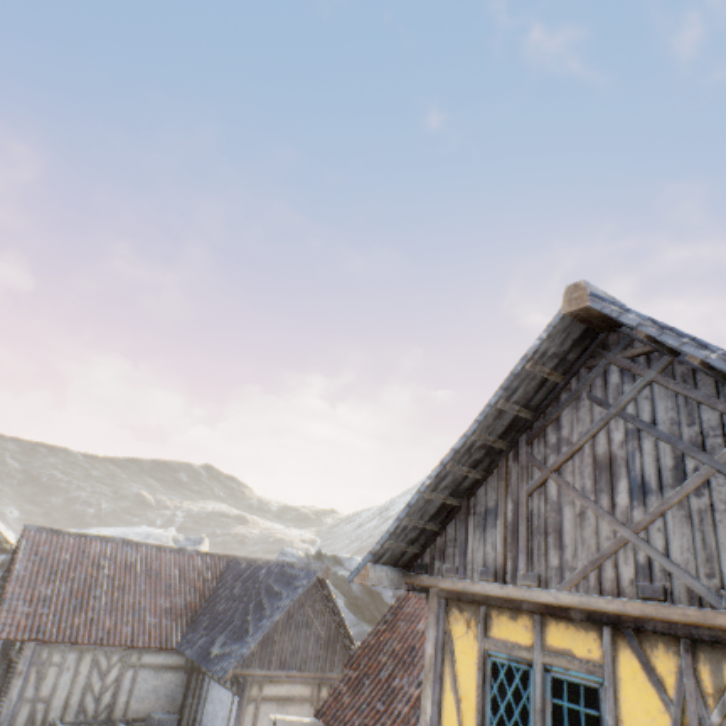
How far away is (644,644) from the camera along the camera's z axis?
5000 millimetres

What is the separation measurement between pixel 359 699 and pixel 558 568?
353 inches

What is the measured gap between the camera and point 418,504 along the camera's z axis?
6.75 metres

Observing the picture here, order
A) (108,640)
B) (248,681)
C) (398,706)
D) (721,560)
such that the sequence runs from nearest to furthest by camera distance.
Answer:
(721,560)
(398,706)
(248,681)
(108,640)

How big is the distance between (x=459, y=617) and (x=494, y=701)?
945mm

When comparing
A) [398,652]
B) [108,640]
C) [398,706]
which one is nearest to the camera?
[398,706]

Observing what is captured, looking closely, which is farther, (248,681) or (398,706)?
(248,681)

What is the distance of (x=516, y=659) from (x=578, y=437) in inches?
97.2

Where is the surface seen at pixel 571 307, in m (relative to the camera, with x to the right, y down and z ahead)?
(2.17, -0.58, 5.56)

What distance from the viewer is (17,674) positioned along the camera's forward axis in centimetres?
1626

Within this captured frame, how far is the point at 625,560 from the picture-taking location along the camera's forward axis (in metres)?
5.09

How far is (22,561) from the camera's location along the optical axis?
1830cm

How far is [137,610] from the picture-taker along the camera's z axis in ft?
62.6

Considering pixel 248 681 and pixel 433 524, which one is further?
pixel 248 681

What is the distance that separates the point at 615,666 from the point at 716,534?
1606 millimetres

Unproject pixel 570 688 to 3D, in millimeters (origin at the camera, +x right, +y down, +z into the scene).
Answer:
(2002, 3127, 5436)

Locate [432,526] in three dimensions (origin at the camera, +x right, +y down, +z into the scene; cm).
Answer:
(89, 208, 705)

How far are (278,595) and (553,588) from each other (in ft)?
45.1

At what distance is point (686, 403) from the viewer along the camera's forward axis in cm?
503

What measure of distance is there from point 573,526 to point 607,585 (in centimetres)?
62

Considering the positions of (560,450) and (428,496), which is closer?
(560,450)

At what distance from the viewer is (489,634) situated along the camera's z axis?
6.37 metres

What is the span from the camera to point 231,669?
15.5m
